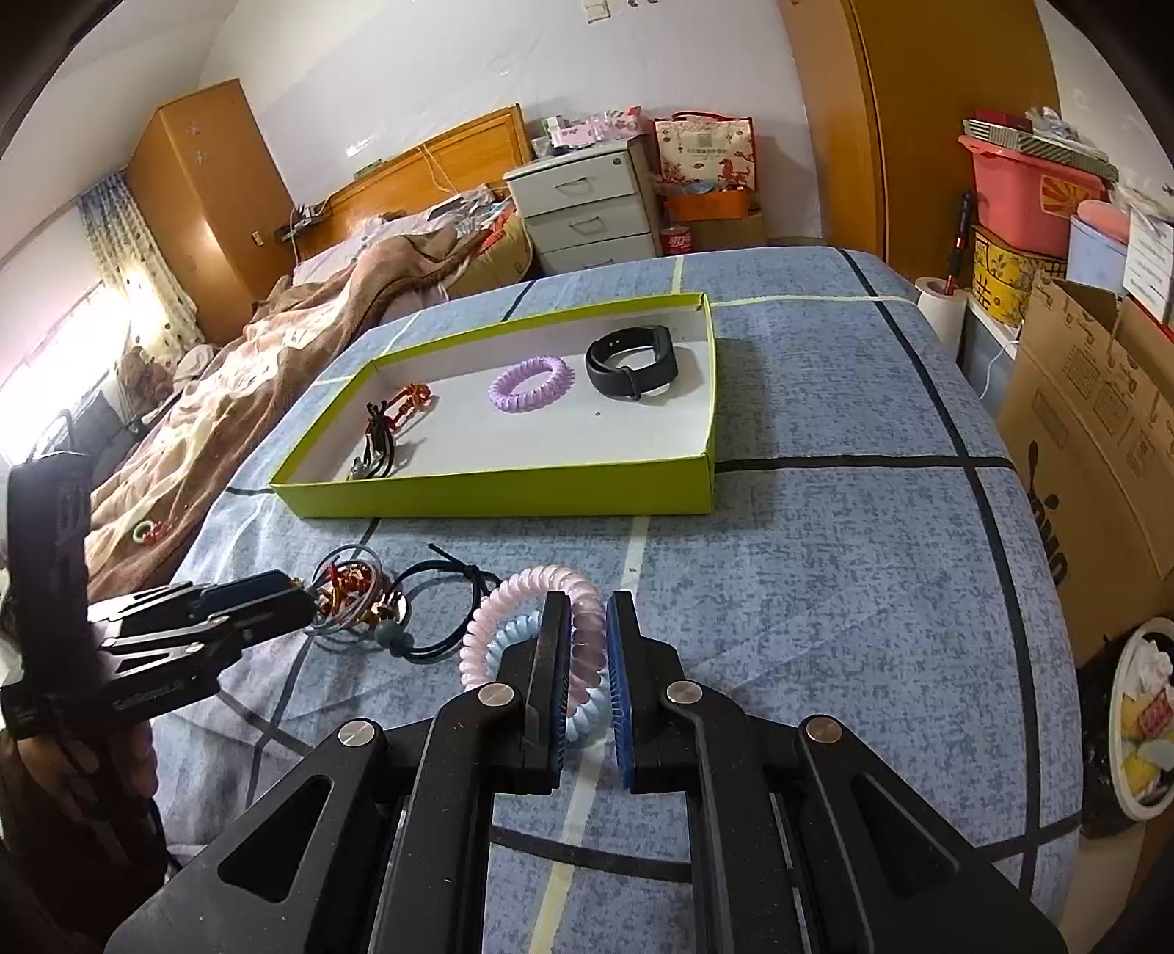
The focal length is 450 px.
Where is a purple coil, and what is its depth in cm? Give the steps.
Location: (556, 385)
Opposite edges: (493, 404), (568, 366)
Size in pixels = sqrt((568 - 493)^2 + (404 - 366)^2) = 84 px
Physical size ≈ 5.3 cm
Distance = focal length * physical size / size in pixels = 450 * 5.3 / 84 = 28.4 cm
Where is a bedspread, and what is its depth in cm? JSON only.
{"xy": [866, 571], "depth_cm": 14.1}
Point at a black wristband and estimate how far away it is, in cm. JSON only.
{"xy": [617, 382], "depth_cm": 24.2}
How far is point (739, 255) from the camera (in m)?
0.35
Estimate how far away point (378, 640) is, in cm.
17.7
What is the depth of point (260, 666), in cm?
19.1
